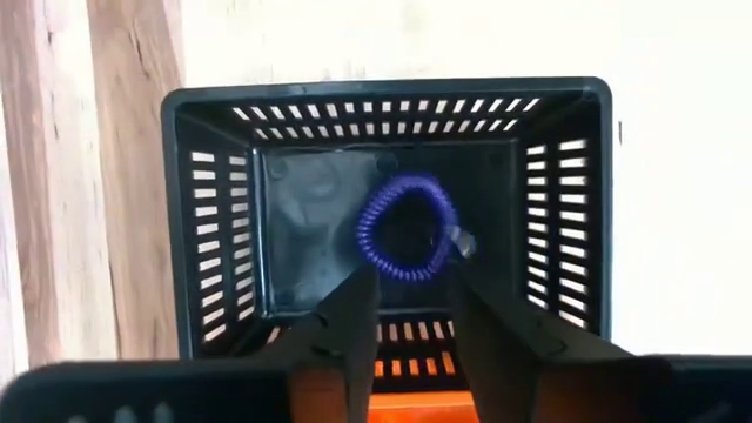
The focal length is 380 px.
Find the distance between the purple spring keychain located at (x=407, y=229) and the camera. About 0.183 metres
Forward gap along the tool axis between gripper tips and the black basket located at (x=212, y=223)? About 0.047 metres
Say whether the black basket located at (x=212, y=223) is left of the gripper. Yes
